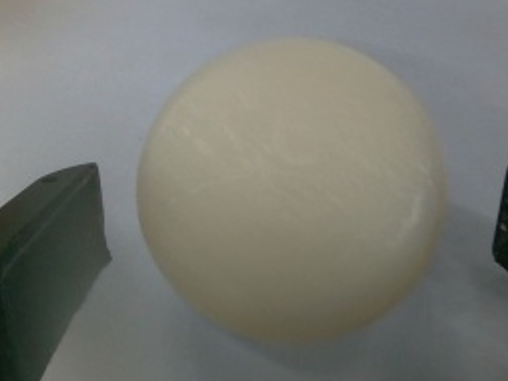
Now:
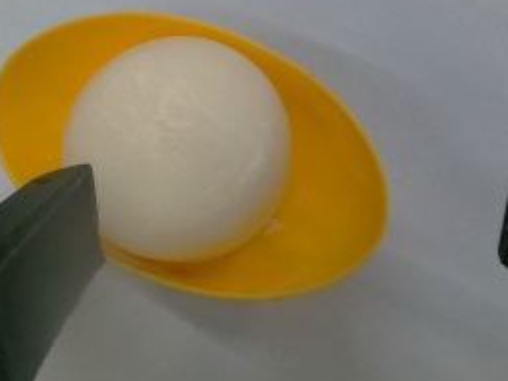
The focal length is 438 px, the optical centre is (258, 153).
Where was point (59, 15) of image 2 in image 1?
out of view
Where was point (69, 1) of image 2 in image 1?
out of view
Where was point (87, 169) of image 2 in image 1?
on the gripper
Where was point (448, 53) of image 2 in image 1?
out of view
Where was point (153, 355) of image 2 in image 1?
out of view
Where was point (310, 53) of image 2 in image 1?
out of view
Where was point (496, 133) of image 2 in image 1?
out of view
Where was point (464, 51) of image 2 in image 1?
out of view
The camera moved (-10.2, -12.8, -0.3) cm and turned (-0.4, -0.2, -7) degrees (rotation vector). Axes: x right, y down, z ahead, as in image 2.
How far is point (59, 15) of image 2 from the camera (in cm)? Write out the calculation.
Same point in image 1: out of view, so can't triangulate
Depth by eye ≈ 21.5 cm
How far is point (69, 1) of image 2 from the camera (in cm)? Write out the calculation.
Same point in image 1: out of view, so can't triangulate
Depth by eye ≈ 21.6 cm
